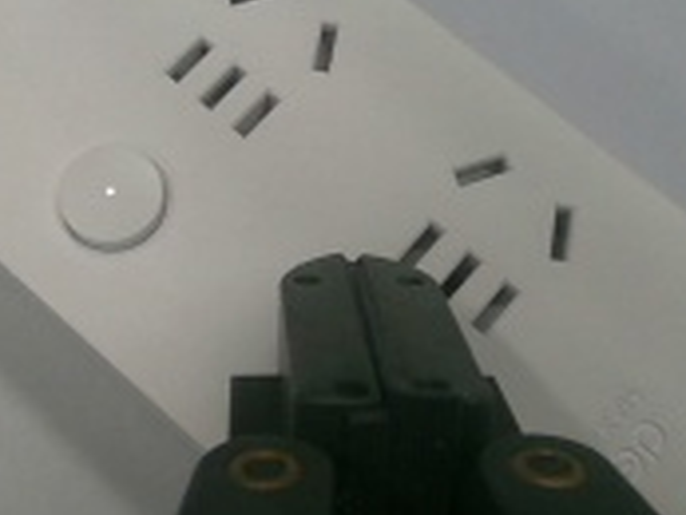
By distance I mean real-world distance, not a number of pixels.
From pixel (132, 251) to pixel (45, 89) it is 2.7 centimeters.
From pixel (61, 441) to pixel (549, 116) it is 9.0 centimeters.
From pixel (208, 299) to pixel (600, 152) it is 5.8 centimeters.
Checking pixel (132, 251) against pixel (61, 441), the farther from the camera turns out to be pixel (61, 441).
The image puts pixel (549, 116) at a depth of 12.5 centimeters.
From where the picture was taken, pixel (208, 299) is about 11.2 centimeters away.
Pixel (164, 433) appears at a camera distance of 13.7 centimeters.
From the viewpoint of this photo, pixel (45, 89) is 11.8 centimeters away.
